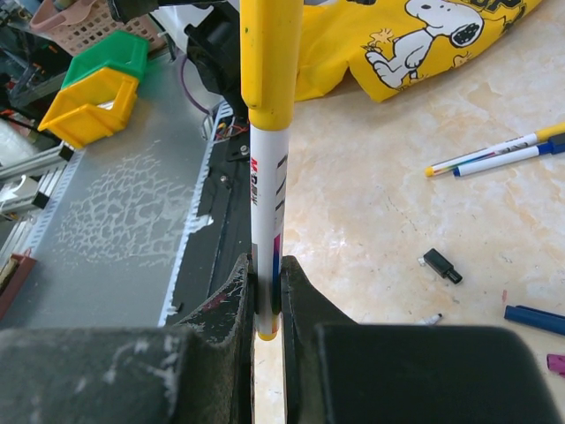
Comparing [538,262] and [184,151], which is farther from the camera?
[184,151]

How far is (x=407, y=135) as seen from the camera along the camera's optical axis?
389 mm

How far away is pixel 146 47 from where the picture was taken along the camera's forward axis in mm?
806

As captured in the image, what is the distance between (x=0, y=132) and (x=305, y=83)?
311.6 centimetres

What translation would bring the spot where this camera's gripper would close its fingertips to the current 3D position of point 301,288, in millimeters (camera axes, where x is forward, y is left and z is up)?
(-45, -9, -2)

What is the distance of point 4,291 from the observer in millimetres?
551

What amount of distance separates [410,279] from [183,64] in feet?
2.005

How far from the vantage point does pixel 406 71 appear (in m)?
0.385

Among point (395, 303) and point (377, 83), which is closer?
point (395, 303)

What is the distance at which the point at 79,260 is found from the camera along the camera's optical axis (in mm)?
536

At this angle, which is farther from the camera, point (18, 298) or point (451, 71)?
point (18, 298)

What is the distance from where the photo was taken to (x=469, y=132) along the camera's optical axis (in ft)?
1.168

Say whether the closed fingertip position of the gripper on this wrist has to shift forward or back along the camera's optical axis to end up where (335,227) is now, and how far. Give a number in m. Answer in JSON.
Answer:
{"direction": "forward", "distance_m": 0.222}

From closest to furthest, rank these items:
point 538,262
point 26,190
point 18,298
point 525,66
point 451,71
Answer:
point 538,262 < point 525,66 < point 451,71 < point 18,298 < point 26,190

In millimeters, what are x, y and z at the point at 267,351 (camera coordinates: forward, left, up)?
(335, 15, -132)

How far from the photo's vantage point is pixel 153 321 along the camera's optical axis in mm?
408

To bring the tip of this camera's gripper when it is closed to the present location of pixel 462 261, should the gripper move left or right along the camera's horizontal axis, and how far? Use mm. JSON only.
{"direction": "right", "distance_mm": 159}

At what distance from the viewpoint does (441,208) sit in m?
0.328

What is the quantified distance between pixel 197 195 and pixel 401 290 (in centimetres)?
30.4

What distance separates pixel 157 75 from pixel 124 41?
0.428 ft

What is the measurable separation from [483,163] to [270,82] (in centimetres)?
31.4

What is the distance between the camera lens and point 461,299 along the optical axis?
11.11 inches

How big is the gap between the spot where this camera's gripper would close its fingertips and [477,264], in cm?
22.0

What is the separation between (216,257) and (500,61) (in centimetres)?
39.3

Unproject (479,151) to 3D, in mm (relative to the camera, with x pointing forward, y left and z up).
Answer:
(328, -189, 61)

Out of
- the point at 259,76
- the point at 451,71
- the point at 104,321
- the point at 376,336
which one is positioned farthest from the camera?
the point at 104,321

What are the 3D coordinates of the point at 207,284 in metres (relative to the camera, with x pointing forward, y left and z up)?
(0.398, 0.086, -0.080)
